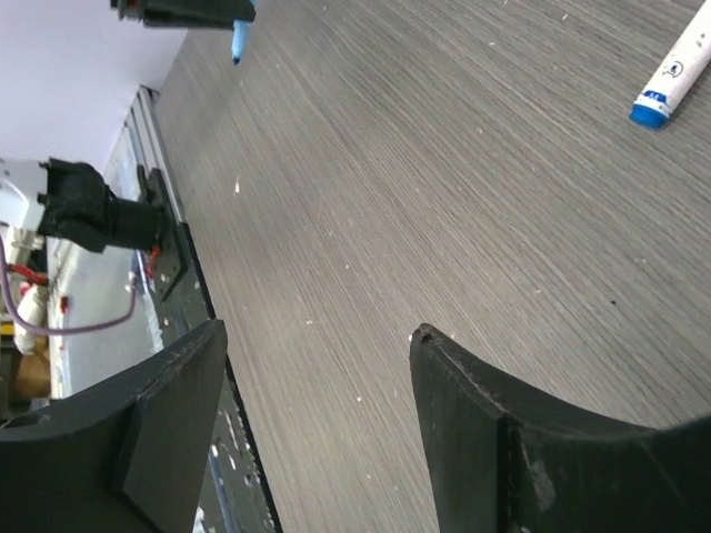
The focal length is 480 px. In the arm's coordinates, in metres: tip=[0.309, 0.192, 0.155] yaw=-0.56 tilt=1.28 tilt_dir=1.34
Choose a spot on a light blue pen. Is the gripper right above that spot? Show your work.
Light blue pen: pixel (240, 28)
Where the gripper would land: (523, 358)
Offset right in the image ~ -0.168 m
Offset up in the image ~ 0.269 m
Image right, in the arm's axes = (cos(yaw), sin(yaw)) = (cos(-0.56), sin(-0.56)) = (0.847, -0.531)
Image up, in the arm's axes = (-sin(yaw), cos(yaw)) = (0.531, 0.847)
Move = offset right * image right + offset up * image up = -0.168 * (0.847, -0.531) + 0.269 * (0.531, 0.847) = (0.001, 0.317) m
New position = tip + move = (0.309, 0.192) + (0.001, 0.317) = (0.310, 0.509) m
Length of the move = sqrt(0.001**2 + 0.317**2) = 0.317 m
Lined up (within 0.02 m)? 0.317 >= 0.02, so no
